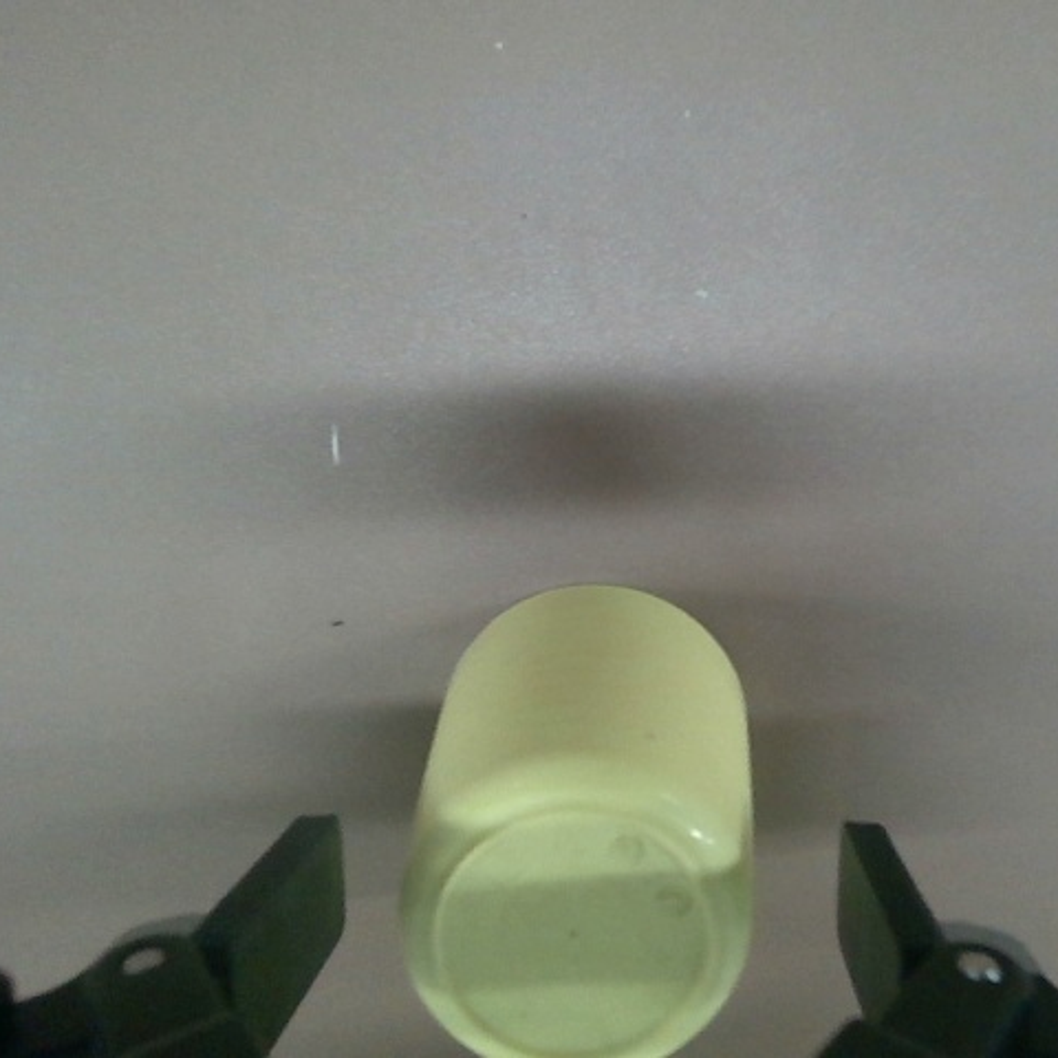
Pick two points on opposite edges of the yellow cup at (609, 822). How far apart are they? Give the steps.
Real size ≈ 5.5 cm
Endpoints: (415, 822), (750, 822)
Size in the image = 750 - 415 = 335 px
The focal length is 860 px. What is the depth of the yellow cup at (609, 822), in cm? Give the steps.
Distance from the camera = focal length · real size / size in the image = 860 · 5.5 / 335 = 14.1 cm
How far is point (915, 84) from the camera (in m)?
0.192
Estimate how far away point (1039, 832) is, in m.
0.222
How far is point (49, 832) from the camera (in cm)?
21.4
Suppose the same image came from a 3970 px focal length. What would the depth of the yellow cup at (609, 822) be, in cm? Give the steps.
Distance from the camera = focal length · real size / size in the image = 3970 · 5.5 / 335 = 65.2 cm
